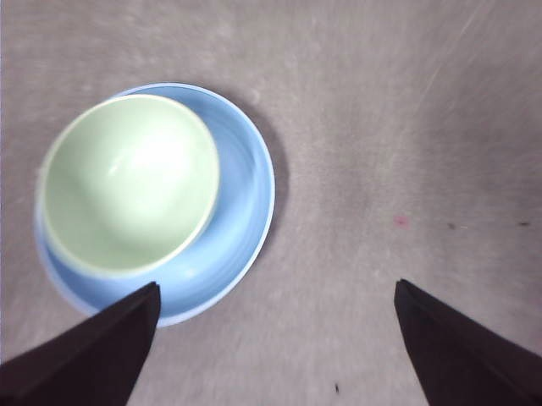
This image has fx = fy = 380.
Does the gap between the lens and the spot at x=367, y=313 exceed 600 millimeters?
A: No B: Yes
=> A: No
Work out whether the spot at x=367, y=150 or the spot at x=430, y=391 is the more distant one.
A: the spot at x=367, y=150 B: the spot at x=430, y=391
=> A: the spot at x=367, y=150
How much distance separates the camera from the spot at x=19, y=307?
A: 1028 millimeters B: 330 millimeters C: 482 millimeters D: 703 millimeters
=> B: 330 millimeters
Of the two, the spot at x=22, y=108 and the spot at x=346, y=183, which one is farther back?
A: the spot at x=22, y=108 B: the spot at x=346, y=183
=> A: the spot at x=22, y=108
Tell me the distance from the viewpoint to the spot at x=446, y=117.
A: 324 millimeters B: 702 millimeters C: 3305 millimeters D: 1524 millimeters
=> A: 324 millimeters
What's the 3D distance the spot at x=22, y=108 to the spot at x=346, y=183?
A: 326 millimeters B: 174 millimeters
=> A: 326 millimeters
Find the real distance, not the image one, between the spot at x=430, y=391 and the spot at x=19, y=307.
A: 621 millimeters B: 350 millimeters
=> B: 350 millimeters
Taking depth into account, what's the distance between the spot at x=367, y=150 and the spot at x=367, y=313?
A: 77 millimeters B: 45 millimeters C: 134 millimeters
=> C: 134 millimeters
